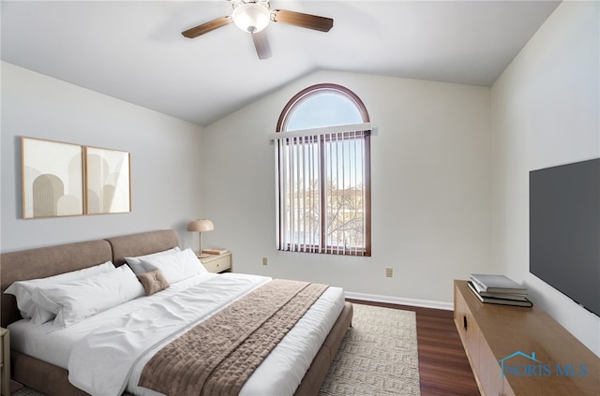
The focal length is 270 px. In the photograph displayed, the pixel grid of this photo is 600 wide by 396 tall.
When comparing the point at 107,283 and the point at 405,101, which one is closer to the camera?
the point at 107,283

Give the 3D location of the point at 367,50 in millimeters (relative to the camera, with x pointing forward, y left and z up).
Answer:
(2889, -713, 1576)

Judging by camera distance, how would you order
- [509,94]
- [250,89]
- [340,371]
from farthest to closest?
[250,89] → [509,94] → [340,371]

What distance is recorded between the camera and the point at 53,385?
1.76 meters

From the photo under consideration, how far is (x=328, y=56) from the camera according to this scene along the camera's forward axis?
10.6 feet

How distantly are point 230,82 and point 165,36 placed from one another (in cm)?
107

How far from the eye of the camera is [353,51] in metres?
2.98

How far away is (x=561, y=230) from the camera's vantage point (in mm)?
1592

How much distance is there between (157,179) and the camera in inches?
144

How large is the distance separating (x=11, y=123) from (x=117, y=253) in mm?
1452

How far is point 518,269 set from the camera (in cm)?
234

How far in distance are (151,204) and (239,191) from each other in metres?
1.24

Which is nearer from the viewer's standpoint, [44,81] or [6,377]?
[6,377]

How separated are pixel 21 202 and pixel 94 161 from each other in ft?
2.39

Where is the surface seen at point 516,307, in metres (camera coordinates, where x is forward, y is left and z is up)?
(1.92, -1.53, -0.78)

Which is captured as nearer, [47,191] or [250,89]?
[47,191]

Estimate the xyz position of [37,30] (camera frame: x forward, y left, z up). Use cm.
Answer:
(206, 198, 127)

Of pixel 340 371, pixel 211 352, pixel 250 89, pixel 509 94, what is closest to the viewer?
pixel 211 352

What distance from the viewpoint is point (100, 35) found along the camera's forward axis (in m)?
2.23

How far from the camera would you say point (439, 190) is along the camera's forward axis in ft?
10.8

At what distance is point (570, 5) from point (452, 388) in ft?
8.52

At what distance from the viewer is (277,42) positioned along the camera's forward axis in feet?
9.46

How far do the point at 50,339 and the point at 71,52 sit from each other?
227 cm
